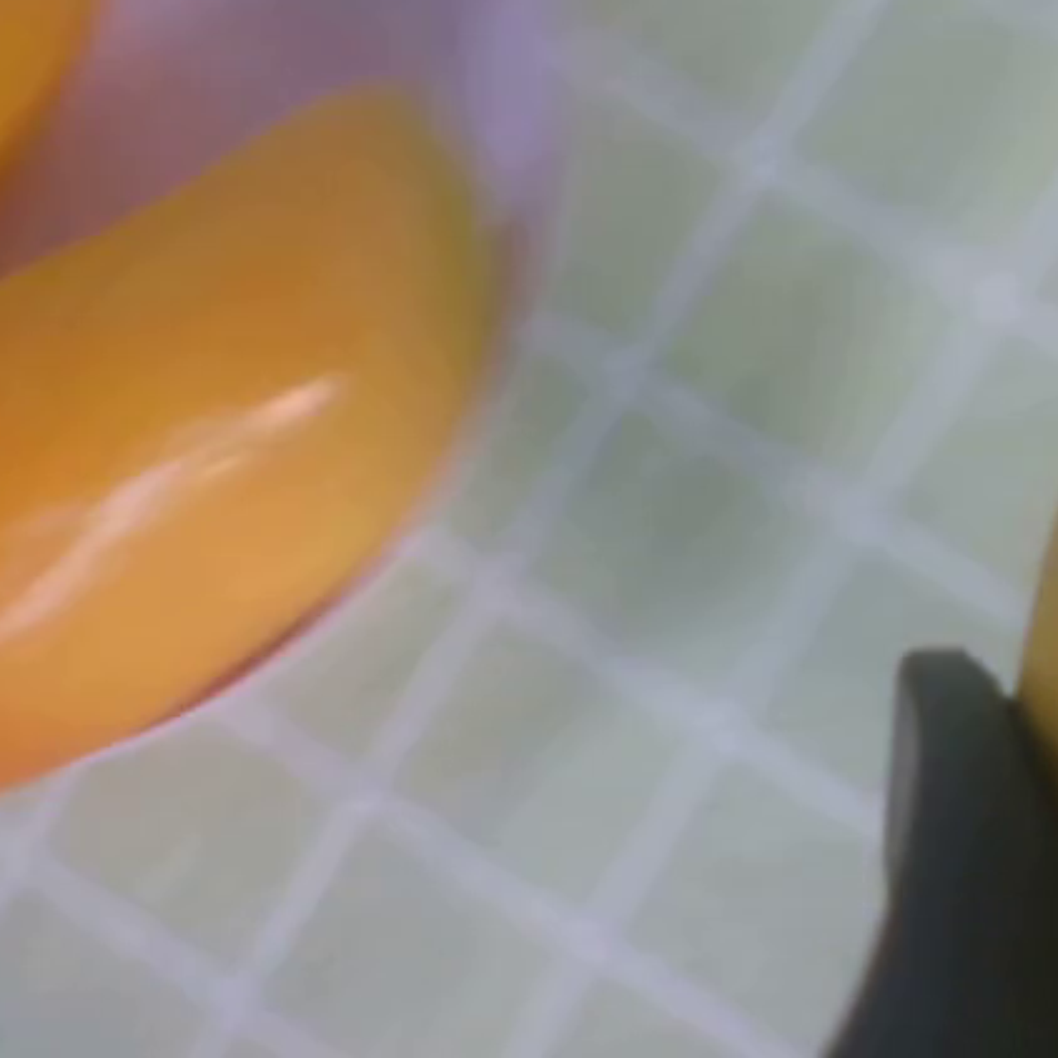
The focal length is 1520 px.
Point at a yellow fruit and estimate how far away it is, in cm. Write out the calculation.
Position in the image: (146, 450)
Opposite edges: (42, 263), (258, 651)
Size in pixels = √((258 − 42)² + (651 − 263)²) = 444 px
Real size ≈ 6.3 cm
Depth = focal length × real size / size in pixels = 1520 × 6.3 / 444 = 21.6 cm
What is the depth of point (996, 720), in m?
0.102
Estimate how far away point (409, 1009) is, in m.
0.263
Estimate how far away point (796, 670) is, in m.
0.254
